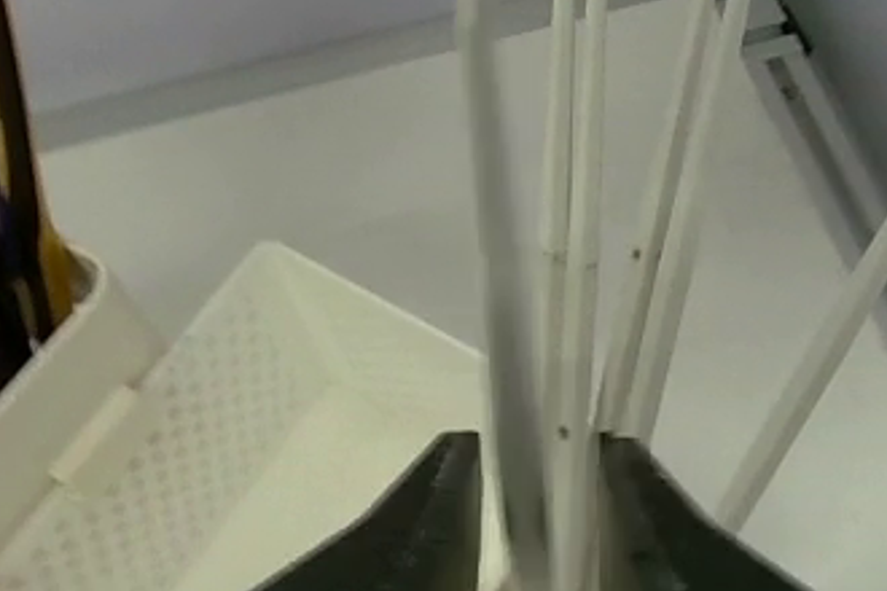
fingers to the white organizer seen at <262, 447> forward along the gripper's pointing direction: 120 mm
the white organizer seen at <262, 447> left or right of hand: left
